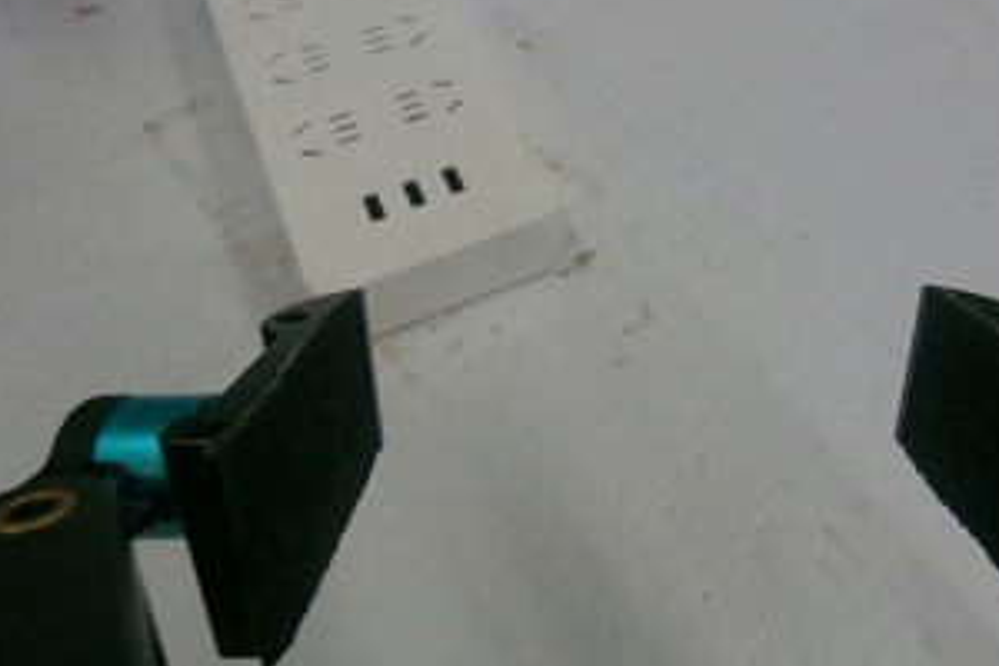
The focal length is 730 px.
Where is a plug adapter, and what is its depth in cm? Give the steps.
Pixel: (414, 198)
Opposite edges: (269, 162), (484, 82)
Size in pixels = √((484 − 269)² + (162 − 82)²) = 229 px
Real size ≈ 8.1 cm
Depth = focal length × real size ÷ size in pixels = 730 × 8.1 ÷ 229 = 25.8 cm
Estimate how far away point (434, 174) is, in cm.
24.3
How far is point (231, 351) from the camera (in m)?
0.244
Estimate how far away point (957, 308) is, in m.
0.099
